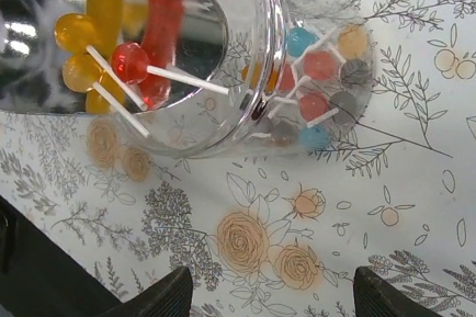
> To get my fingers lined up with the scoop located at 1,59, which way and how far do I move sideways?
Left 9.5 centimetres
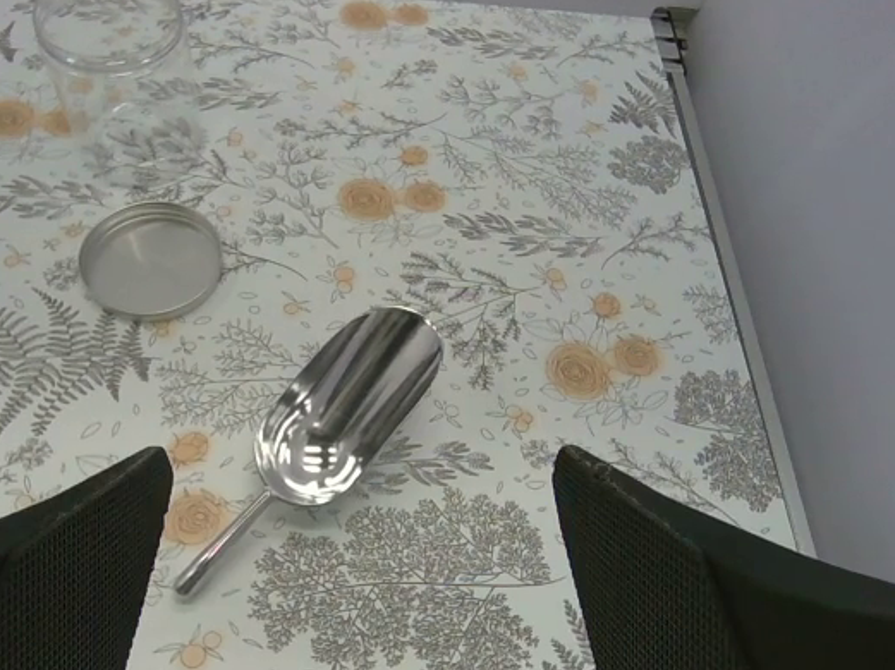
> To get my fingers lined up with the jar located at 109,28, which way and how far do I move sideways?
Left 16.8 centimetres
